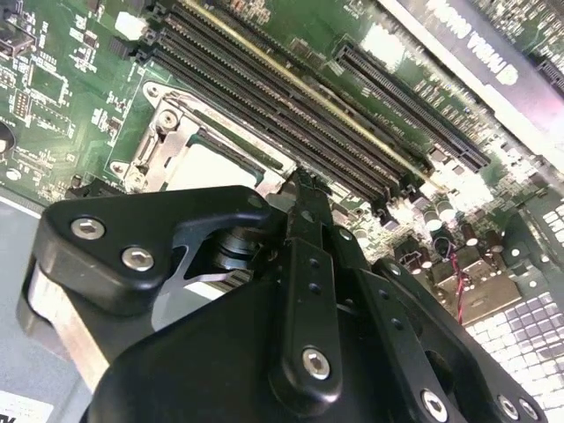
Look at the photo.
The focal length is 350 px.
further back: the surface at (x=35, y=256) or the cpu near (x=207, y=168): cpu near (x=207, y=168)
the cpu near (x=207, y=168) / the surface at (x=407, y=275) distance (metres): 0.113
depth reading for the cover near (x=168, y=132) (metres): 0.173
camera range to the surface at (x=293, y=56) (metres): 0.149
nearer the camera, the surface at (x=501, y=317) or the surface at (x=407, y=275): surface at (x=407, y=275)
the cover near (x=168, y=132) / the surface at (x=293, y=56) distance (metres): 0.071
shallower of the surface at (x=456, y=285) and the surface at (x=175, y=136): surface at (x=175, y=136)
